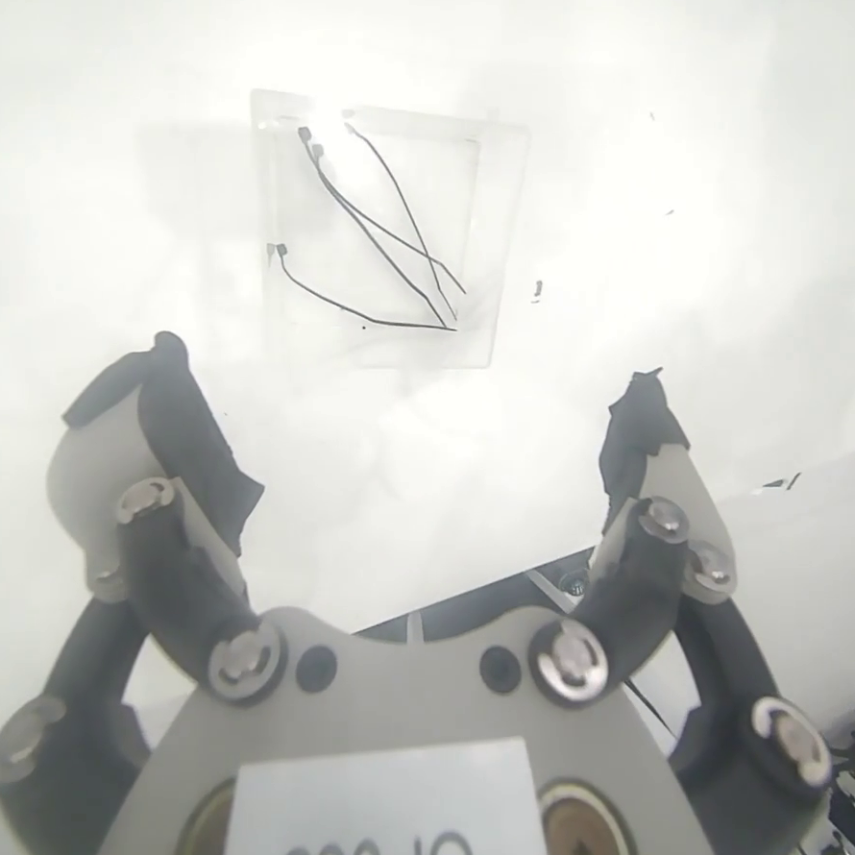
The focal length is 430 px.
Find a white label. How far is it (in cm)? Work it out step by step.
Position in the image: (451, 810)
Opposite edges: (232, 806), (537, 806)
Apparent size = 537 - 232 = 305 px
Physical size ≈ 3.3 cm
Distance = focal length × physical size / apparent size = 430 × 3.3 / 305 = 4.7 cm
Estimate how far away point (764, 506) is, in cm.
144.2
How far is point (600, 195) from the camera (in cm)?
20.7
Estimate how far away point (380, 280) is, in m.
0.20
